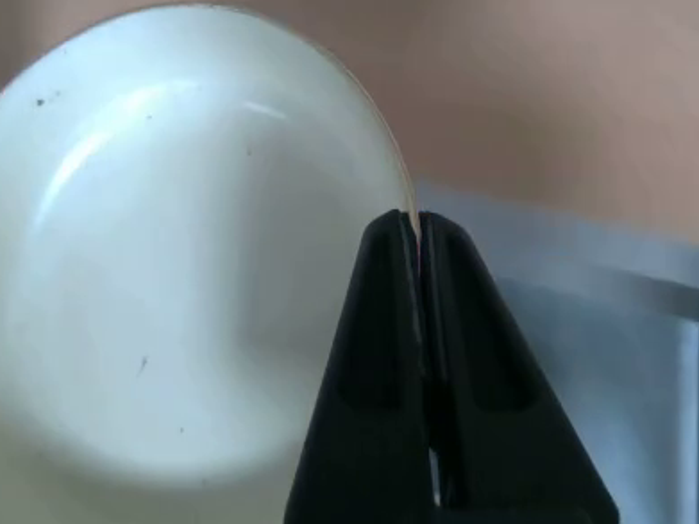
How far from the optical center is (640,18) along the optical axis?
228 millimetres

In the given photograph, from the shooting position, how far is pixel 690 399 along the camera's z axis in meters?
0.880

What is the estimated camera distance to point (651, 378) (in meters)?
0.903

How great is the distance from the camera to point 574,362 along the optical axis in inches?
37.16

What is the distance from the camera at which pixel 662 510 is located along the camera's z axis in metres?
0.881

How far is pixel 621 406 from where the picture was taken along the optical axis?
0.915 metres
